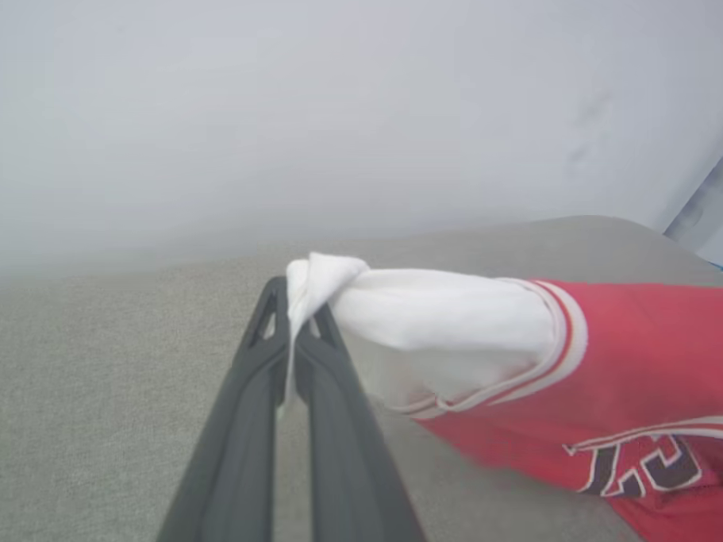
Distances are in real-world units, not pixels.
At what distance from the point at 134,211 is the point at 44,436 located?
356 mm

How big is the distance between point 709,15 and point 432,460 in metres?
0.920

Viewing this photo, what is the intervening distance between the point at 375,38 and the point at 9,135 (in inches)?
18.46

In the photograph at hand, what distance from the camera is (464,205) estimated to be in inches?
30.40

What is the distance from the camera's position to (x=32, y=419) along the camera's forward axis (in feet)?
0.811

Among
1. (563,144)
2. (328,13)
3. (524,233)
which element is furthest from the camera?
(563,144)

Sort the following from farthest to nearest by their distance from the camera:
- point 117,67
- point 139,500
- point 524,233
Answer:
point 524,233, point 117,67, point 139,500

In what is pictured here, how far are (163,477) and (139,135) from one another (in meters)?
0.408

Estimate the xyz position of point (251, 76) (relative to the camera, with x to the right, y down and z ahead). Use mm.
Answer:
(-138, -246, 468)

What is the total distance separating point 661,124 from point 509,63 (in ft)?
1.498

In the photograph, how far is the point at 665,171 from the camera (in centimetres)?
97.2

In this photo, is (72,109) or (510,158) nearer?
(72,109)

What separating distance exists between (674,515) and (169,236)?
0.612 m

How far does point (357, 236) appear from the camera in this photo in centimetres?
71.5

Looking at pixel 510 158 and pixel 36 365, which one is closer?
pixel 36 365

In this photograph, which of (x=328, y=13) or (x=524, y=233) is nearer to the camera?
(x=328, y=13)

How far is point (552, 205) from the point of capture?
87.8 cm

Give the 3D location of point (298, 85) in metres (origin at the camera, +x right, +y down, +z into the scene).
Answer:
(-0.084, -0.246, 0.499)

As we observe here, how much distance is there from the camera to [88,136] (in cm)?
42.9

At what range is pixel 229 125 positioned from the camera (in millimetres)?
495

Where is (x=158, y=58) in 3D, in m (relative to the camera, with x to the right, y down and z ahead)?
(-0.234, -0.248, 0.411)

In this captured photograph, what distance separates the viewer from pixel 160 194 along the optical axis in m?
0.513

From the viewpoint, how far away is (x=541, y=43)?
2.009ft
